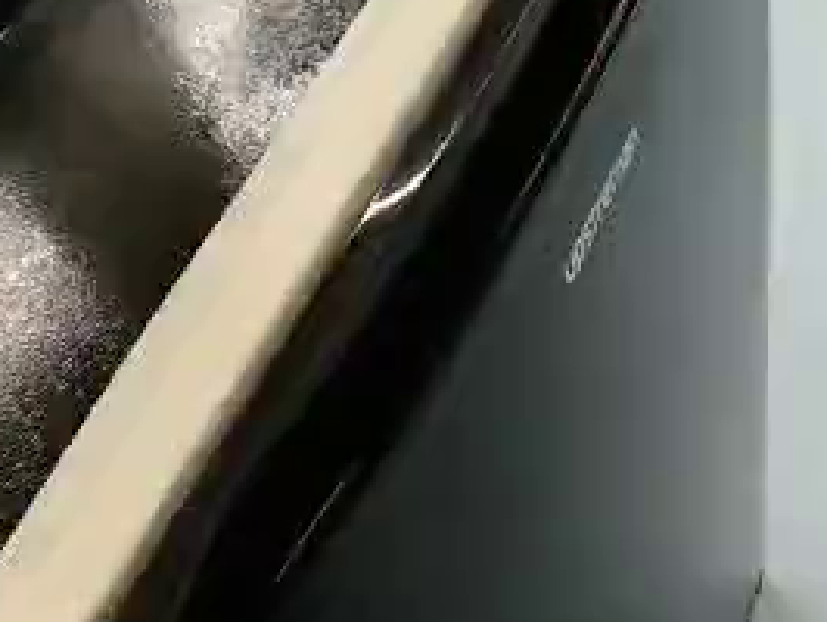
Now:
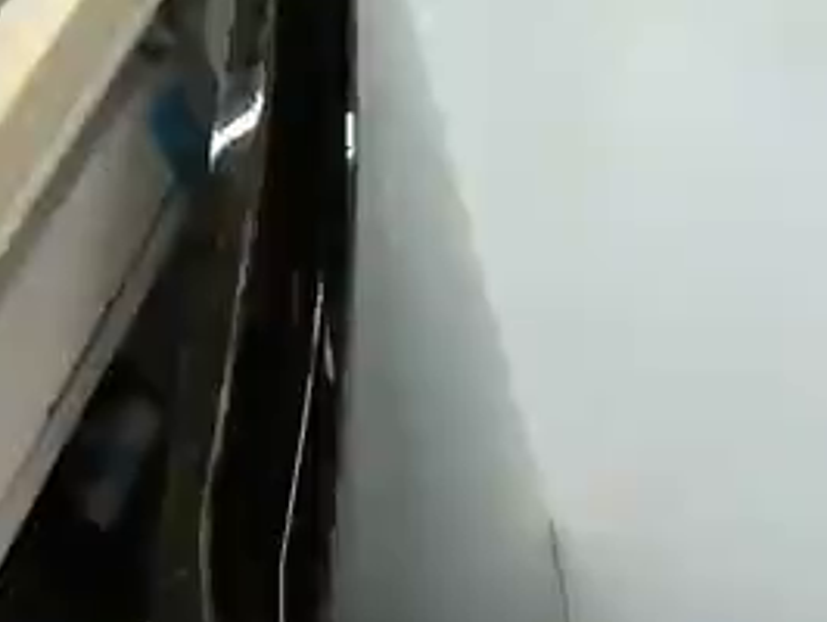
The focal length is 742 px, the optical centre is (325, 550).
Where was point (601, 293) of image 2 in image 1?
[814, 329]
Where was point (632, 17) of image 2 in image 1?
out of view
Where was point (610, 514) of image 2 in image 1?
out of view
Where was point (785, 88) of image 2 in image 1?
out of view
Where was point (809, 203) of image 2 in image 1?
out of view
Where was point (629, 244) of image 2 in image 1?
out of view
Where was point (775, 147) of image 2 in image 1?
out of view
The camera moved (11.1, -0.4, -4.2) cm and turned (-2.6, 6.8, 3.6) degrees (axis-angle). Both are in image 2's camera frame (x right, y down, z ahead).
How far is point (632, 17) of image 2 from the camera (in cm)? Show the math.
Match in image 1: out of view, so can't triangulate
Depth ≈ 133.0 cm
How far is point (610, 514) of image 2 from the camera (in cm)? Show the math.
Match in image 1: out of view, so can't triangulate
Depth ≈ 94.9 cm
